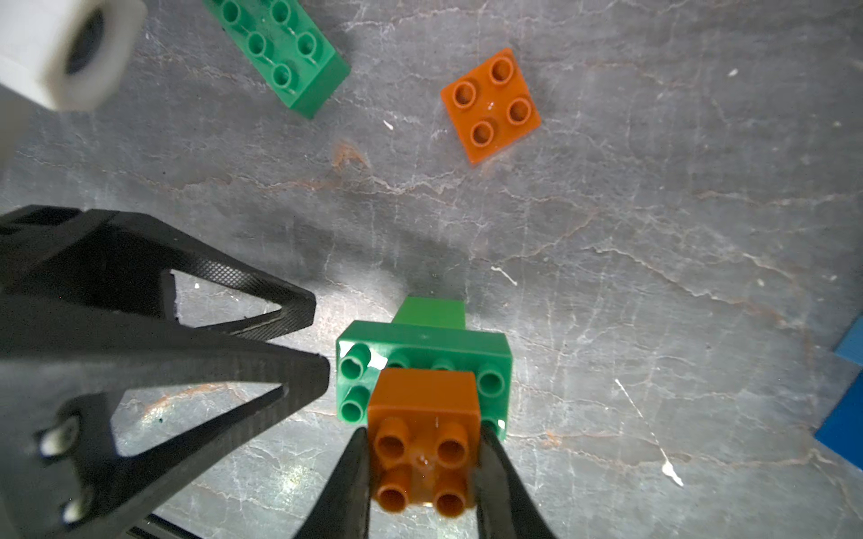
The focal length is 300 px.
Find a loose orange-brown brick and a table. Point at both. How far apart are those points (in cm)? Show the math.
Loose orange-brown brick: pixel (490, 104), depth ≈ 12.5 cm
Table: pixel (653, 242), depth ≈ 14.3 cm
Gap across the image ≈ 9.7 cm
Depth gap = 14.3 − 12.5 = 1.8 cm
Straight-line distance = √(gap across the image² + depth gap²) = √(9.7² + 1.8²) = 9.9 cm
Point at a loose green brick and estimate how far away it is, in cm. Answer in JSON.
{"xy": [280, 51], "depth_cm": 13.2}
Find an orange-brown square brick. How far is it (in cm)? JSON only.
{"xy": [423, 401], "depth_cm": 8.6}
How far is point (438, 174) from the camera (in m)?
0.151
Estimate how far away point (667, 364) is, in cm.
15.2
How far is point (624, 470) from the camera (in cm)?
16.5
